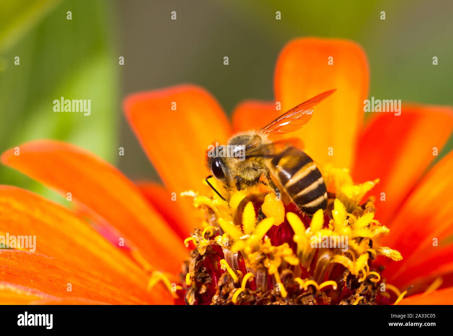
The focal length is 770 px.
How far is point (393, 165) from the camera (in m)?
0.080
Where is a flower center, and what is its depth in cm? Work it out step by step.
Location: (288, 250)
Opposite edges: (190, 255), (397, 251)
Apparent size = √((397 - 190)² + (255 - 251)²) = 207 px
True size ≈ 1.9 cm
Distance = focal length × true size / apparent size = 770 × 1.9 / 207 = 7.1 cm
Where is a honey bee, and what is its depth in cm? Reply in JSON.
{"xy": [273, 160], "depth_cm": 7.1}
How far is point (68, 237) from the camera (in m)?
0.071
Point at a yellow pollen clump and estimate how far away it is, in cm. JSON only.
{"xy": [273, 208], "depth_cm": 7.1}
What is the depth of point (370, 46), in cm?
10.3
